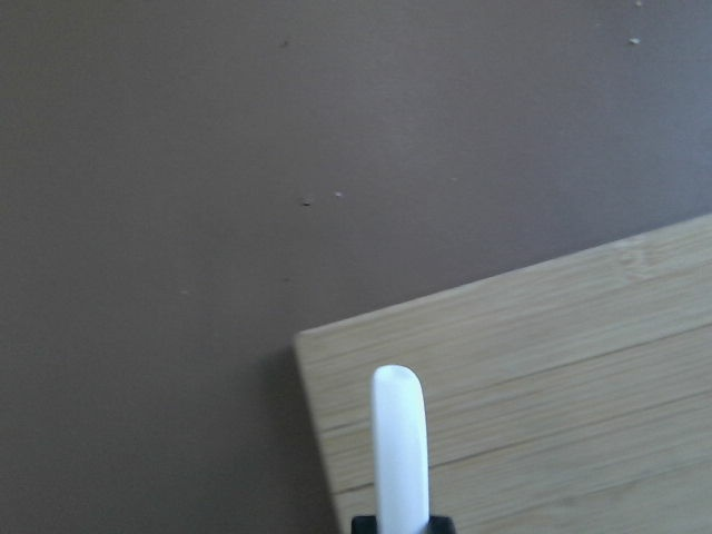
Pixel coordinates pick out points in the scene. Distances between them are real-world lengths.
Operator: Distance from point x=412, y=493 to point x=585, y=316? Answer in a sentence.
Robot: I'd say 110 millimeters.
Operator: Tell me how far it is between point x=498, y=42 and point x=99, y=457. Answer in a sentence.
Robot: I'd say 277 millimeters.
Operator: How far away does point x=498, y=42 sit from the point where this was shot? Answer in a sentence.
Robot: It's roughly 266 millimeters from the lens.
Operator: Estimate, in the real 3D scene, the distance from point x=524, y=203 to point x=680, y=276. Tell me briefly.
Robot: 70 millimeters or so.
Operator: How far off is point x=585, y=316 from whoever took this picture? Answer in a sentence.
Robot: The camera is 204 millimeters from point x=585, y=316.
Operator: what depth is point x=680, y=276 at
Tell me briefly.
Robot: Around 204 millimeters.
